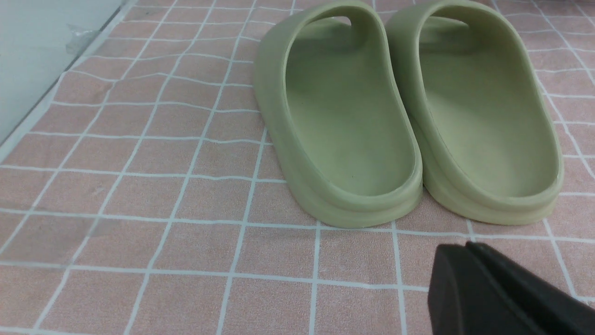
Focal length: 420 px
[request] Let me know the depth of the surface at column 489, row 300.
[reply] It's 3.5 inches away.
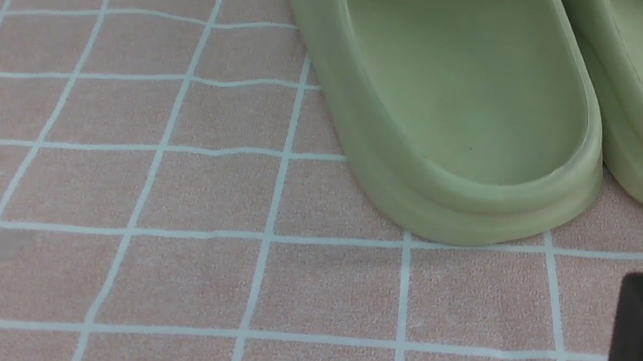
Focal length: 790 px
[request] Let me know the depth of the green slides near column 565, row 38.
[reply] It's 11.0 inches away.
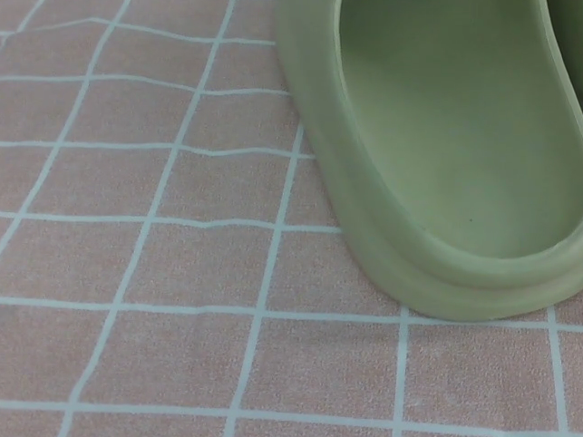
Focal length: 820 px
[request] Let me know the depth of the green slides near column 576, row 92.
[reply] It's 11.6 inches away.
